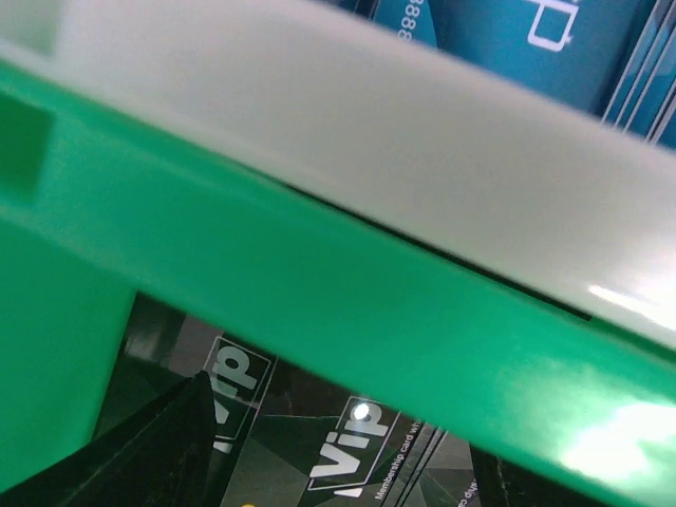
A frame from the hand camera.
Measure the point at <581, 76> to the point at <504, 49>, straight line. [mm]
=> 15 mm.
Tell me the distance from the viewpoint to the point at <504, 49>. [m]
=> 0.076 m.
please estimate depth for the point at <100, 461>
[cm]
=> 5.7 cm.
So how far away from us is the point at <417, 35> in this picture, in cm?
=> 7.8 cm.
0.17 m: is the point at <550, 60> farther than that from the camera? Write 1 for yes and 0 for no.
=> 0
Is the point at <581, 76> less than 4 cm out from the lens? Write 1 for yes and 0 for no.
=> 0
